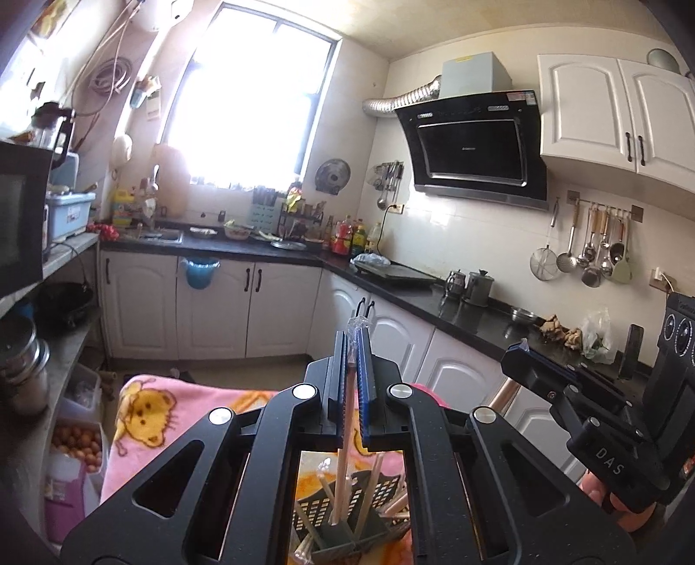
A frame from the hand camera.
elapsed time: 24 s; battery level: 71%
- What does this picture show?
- It shows a kitchen with pale cabinets and dark countertops, seen from behind a black gripper holding a thin stick-like object over a basket.
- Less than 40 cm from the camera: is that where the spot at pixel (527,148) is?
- nope
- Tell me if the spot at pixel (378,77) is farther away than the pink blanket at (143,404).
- yep
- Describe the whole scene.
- A bright window lights a kitchen with pale cabinets, a dark L-shaped counter and a black range hood, with ladles and other utensils hanging on the wall. In front, a black gripper is above a dark basket of sticks on a pink cloth with cartoon animal faces. Shelves on the left hold pots and containers, and another black device marked DAS is at the right.
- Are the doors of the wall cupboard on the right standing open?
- No, the doors of that cupboard are closed.
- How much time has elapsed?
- 24 seconds
